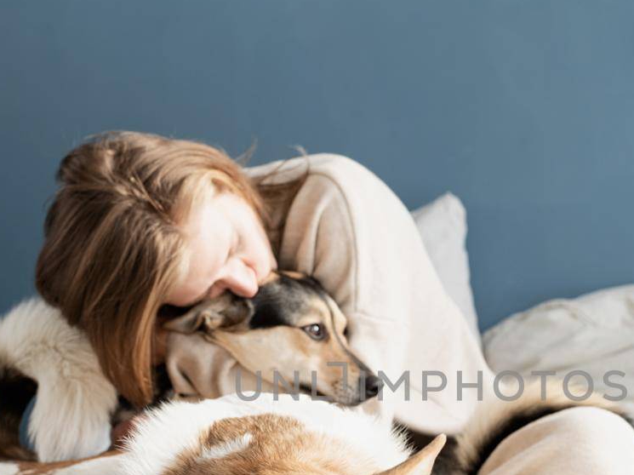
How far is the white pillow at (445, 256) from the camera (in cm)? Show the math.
Endpoints: (425, 205), (479, 337)
Actual size ≈ 38.2 cm
Size in pixels = sqrt((479 - 425)^2 + (337 - 205)^2) = 143 px
Focal length ≈ 1040 px
Distance from the camera = focal length * actual size / size in pixels = 1040 * 38.2 / 143 = 277.8 cm
